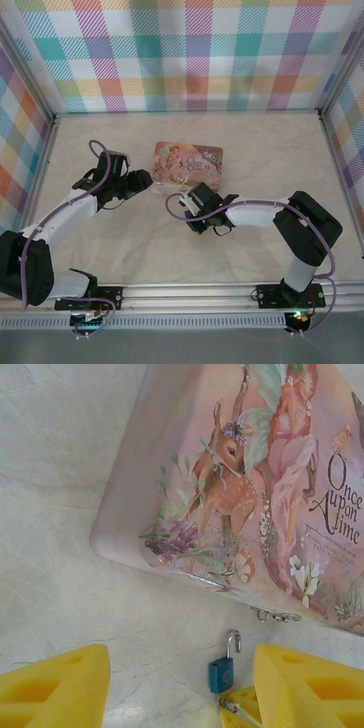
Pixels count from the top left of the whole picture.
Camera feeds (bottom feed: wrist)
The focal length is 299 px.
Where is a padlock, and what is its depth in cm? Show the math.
Location: (221, 673)
Opposite edges: (217, 693), (229, 630)
Size in the image = √((229 − 217)² + (693 − 630)²) = 64 px
True size ≈ 5.4 cm
Depth = focal length × true size ÷ size in the image = 299 × 5.4 ÷ 64 = 25.2 cm
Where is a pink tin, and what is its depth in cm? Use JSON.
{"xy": [267, 494], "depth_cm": 16.7}
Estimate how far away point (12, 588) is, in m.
0.169
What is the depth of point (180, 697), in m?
0.239
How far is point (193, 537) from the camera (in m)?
0.136
